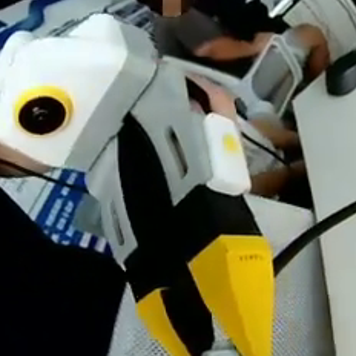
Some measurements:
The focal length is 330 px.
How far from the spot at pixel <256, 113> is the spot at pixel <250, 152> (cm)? That's roughly 24.9cm.
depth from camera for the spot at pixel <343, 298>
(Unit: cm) Somewhere near 24.2cm.
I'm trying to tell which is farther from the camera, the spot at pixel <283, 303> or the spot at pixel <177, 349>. My answer is the spot at pixel <283, 303>.
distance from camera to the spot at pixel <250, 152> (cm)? Close to 83.3cm.
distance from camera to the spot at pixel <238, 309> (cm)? Depth: 10.1cm.
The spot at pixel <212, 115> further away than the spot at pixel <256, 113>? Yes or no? No.
